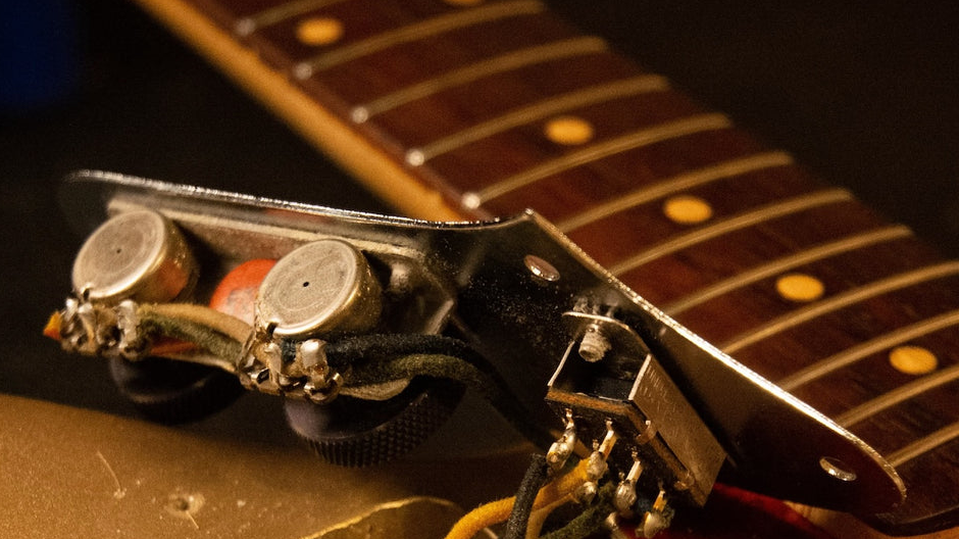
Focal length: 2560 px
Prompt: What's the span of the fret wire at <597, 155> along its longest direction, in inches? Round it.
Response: About 2 in.

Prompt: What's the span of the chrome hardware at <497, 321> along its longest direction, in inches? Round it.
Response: About 5 in.

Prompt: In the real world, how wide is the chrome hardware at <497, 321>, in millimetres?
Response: About 29 mm.

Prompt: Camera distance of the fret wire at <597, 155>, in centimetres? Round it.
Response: About 45 cm.

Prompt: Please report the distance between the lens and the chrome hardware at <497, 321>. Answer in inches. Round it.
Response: About 15 in.

